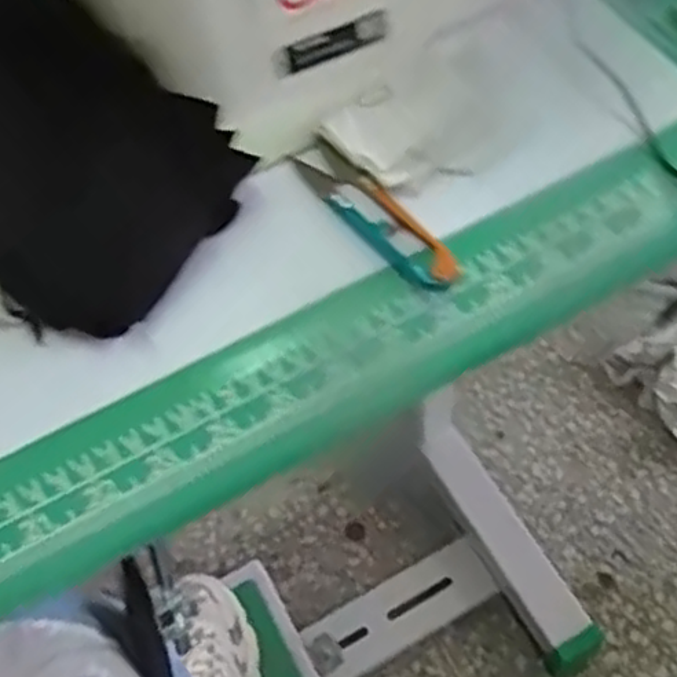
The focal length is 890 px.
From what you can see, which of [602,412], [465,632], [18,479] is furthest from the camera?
[602,412]

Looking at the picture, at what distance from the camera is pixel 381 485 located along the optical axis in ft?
3.638

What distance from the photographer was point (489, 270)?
0.370 meters

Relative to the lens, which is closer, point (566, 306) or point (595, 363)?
point (566, 306)

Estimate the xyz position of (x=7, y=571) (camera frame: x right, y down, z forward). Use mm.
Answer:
(-123, 86, 333)

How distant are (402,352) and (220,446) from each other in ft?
0.268

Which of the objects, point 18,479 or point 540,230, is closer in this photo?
point 18,479

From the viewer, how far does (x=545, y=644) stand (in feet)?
3.073

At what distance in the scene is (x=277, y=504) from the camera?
1.124m

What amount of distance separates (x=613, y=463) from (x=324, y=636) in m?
0.411

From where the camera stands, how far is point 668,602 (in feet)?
3.340

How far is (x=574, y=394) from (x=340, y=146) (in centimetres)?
84.3

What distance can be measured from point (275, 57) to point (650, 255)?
188 mm

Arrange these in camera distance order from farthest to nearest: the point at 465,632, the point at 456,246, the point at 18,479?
1. the point at 465,632
2. the point at 456,246
3. the point at 18,479

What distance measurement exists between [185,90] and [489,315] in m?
0.167

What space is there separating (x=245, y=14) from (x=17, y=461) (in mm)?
204

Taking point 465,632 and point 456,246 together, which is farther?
point 465,632

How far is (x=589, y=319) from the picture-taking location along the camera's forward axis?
1.187m

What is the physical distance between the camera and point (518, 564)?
3.175 feet

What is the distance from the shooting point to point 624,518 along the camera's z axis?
107.1 centimetres

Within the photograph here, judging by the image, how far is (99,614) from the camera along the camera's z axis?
0.551 metres

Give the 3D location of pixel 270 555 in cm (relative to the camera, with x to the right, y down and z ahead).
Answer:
(-8.3, 26.5, 110.0)

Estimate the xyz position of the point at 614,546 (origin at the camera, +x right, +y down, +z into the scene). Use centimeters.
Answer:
(32.3, 24.4, 105.4)
